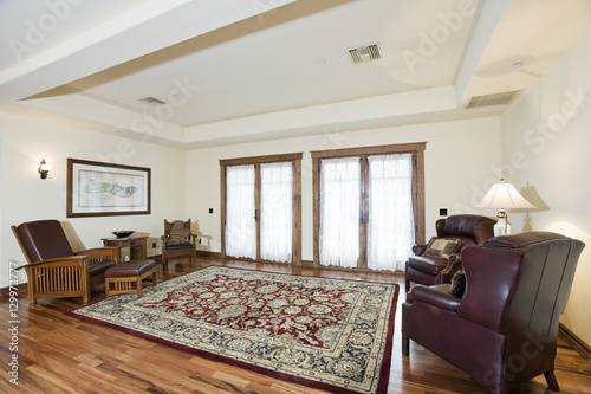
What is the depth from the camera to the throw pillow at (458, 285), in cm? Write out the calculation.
Edges: (461, 270), (456, 296)
True size parallel to the image plane ≈ 19.5 cm
Size in pixels = √((461 - 456)² + (296 - 270)²) = 26 px
Focal length ≈ 270 px
Distance from the camera = focal length × true size / size in pixels = 270 × 19.5 / 26 = 202.5 cm
